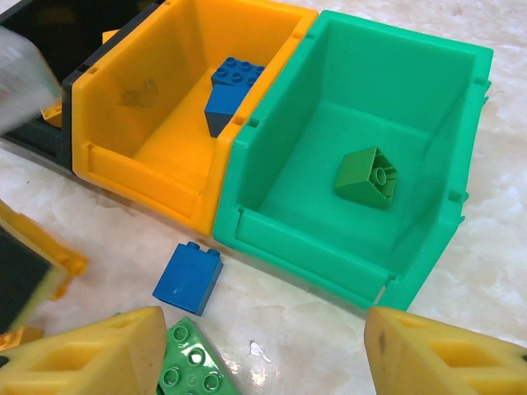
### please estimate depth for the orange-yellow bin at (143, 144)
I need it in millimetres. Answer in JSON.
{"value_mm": 281}

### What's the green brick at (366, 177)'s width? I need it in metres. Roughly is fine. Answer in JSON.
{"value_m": 0.04}

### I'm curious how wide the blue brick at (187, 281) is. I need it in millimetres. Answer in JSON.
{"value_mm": 34}

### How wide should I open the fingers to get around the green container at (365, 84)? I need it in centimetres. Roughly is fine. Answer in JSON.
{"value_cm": 12}

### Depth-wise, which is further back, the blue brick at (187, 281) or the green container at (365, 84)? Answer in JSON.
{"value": "green container"}

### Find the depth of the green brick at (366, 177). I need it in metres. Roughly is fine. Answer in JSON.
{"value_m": 0.22}

